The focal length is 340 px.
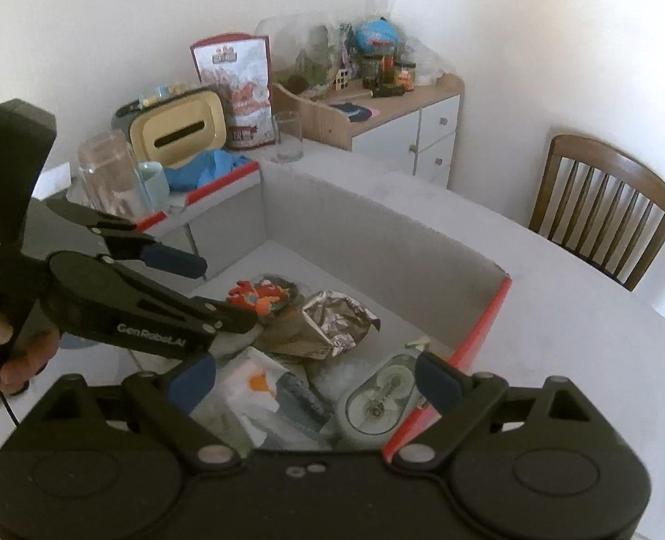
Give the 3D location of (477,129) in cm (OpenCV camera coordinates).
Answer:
(47.7, -45.9, 98.2)

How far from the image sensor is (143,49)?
0.510 meters

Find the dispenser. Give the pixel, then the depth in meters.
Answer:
(377, 406), 0.212 meters

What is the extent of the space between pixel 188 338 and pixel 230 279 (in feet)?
0.737

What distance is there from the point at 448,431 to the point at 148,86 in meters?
0.772

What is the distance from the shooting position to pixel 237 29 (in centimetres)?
64.4

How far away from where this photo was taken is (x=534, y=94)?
78.3 cm

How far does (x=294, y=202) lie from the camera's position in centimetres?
34.5

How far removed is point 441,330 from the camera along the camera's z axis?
29.0 centimetres

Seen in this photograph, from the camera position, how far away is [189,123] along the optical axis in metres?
0.513

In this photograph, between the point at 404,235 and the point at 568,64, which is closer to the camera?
the point at 404,235

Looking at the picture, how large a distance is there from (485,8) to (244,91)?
0.776 m

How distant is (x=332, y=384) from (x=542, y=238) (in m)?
0.359

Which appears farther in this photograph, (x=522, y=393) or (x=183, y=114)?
(x=183, y=114)

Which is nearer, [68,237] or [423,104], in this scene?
[68,237]

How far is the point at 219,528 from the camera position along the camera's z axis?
37mm

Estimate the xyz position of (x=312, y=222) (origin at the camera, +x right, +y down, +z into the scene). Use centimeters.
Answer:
(-2.0, -4.8, 34.4)

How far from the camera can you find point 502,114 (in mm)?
892

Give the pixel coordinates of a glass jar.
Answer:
(109, 179)
